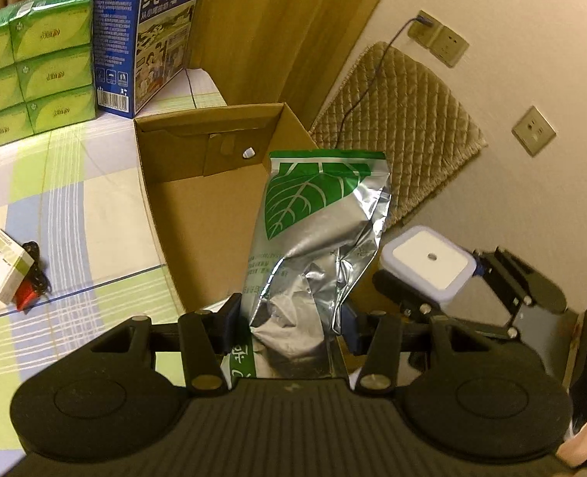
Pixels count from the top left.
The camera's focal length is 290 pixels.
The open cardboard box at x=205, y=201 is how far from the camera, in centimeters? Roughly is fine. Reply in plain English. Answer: The open cardboard box at x=205, y=201 has a depth from the camera of 39 cm.
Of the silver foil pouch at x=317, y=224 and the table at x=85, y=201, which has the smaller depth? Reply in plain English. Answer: Of the silver foil pouch at x=317, y=224 and the table at x=85, y=201, the shallower in depth is the silver foil pouch.
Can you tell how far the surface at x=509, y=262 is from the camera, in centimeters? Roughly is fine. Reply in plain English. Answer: The surface at x=509, y=262 lies at roughly 18 cm from the camera.
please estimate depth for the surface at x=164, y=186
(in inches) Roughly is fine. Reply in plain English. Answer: The surface at x=164, y=186 sits 15 in from the camera.
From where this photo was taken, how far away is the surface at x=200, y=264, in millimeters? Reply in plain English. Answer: The surface at x=200, y=264 has a depth from the camera of 341 mm.
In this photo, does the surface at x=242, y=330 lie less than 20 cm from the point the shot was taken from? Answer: Yes.
